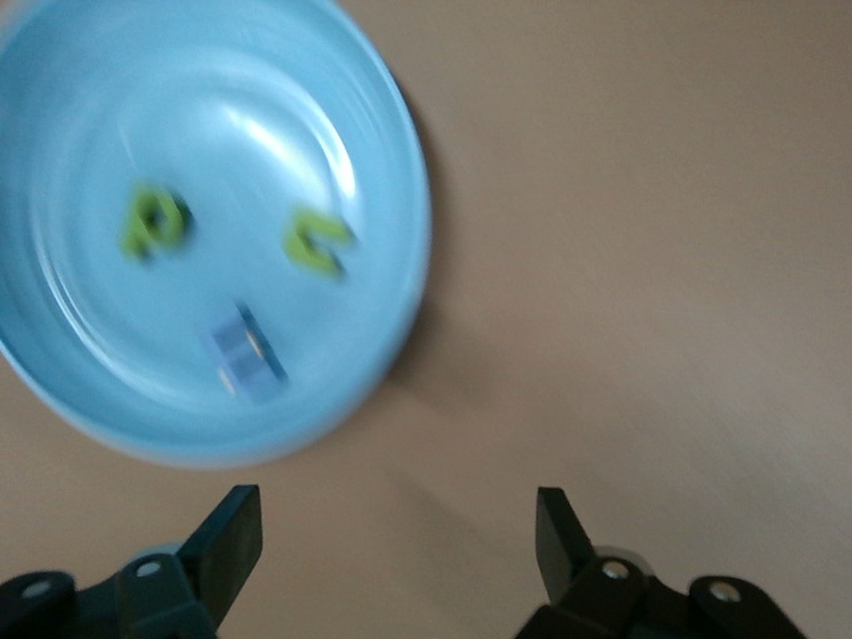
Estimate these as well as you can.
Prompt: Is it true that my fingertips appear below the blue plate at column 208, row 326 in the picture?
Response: yes

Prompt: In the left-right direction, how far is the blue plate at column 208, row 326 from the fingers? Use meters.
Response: 0.086 m left

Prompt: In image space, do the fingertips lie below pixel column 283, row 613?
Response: no

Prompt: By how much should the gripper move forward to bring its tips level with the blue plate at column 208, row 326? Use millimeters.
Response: around 65 mm

